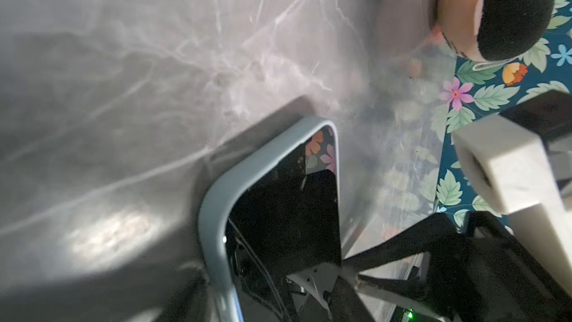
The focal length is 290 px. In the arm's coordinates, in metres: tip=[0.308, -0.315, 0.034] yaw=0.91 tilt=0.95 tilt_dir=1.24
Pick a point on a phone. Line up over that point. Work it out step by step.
Phone: pixel (269, 232)
Going straight down, the gripper lands at: (256, 289)
Error right in the image ≈ 0.008 m
Error up in the image ≈ 0.016 m
Image right, in the arm's axes = (cos(yaw), sin(yaw)) = (cos(0.91), sin(0.91)) = (0.614, 0.790)
Image up, in the arm's axes = (-sin(yaw), cos(yaw)) = (-0.790, 0.614)
Move = error right * image right + error up * image up = 0.008 * (0.614, 0.790) + 0.016 * (-0.790, 0.614) = (-0.008, 0.016) m
New position = tip + move = (0.308, -0.315) + (-0.008, 0.016) = (0.300, -0.299) m
Distance to move = sqrt((-0.008)^2 + 0.016^2) = 0.018 m
Lined up before moving (within 0.02 m)? 0.018 < 0.02, so yes
